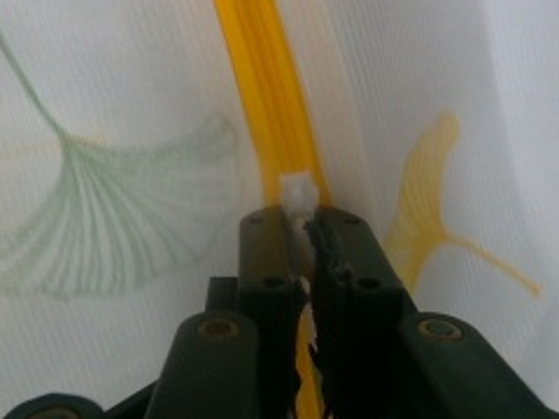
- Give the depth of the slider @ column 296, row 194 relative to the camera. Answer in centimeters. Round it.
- Roughly 11 centimetres.
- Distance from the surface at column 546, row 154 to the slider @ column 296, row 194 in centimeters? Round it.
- The distance is about 8 centimetres.
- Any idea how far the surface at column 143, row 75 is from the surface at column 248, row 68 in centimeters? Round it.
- Somewhere around 3 centimetres.
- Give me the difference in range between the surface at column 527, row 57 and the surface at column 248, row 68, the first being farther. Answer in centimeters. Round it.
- 3 centimetres, approximately.
